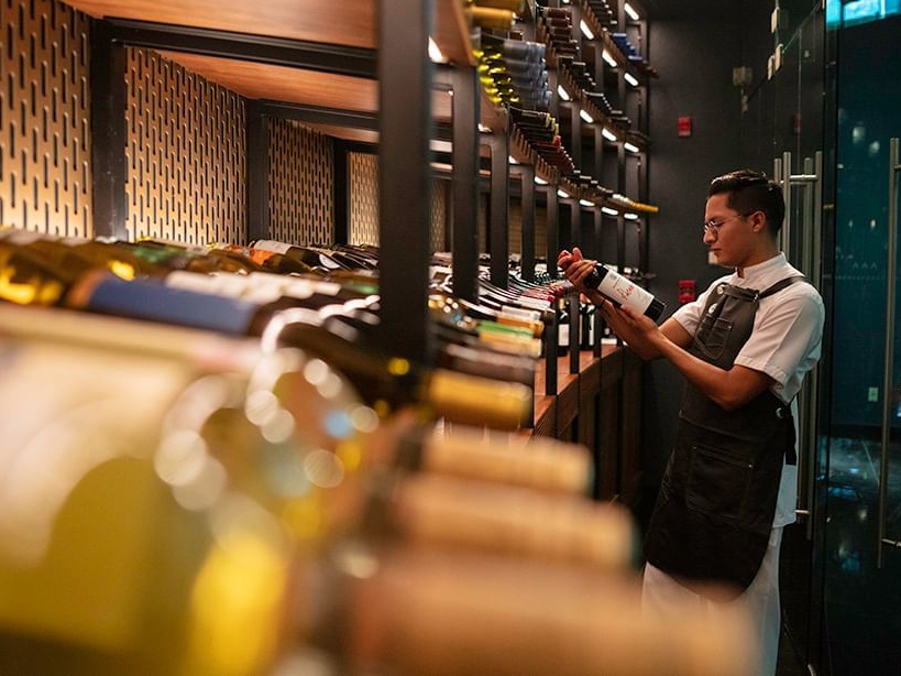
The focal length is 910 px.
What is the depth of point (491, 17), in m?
1.399
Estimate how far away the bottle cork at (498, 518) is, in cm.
41.1
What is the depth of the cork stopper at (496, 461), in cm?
51.1
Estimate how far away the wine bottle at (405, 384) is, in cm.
69.6
